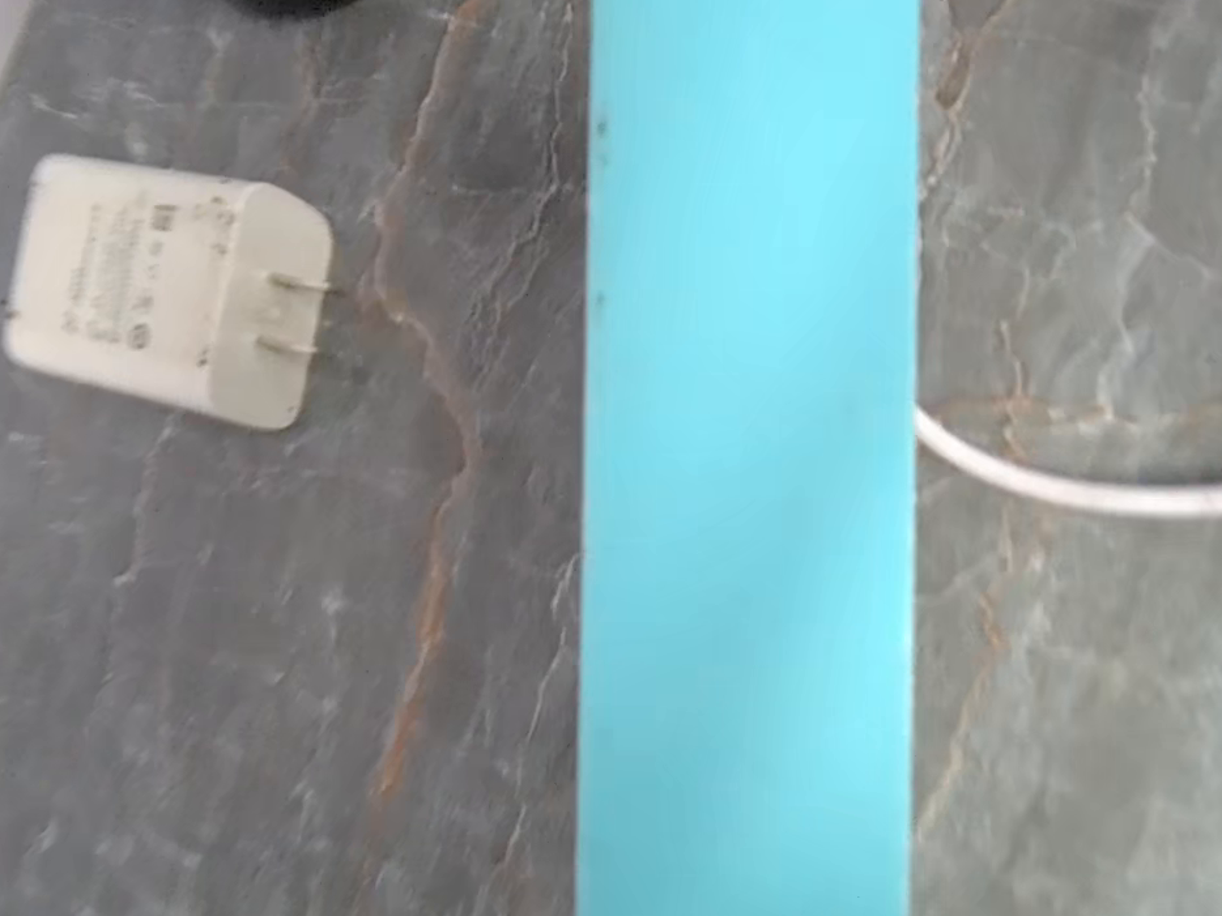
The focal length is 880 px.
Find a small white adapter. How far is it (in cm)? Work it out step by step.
Location: (170, 285)
Edge pixels: (19, 247), (318, 320)
Apparent span = sqrt((318 - 19)^2 + (320 - 247)^2) = 308 px
Real span: about 6.6 cm
Distance = focal length * real span / apparent span = 880 * 6.6 / 308 = 18.9 cm
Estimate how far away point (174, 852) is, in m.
0.209
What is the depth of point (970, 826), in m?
0.155
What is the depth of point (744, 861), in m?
0.071
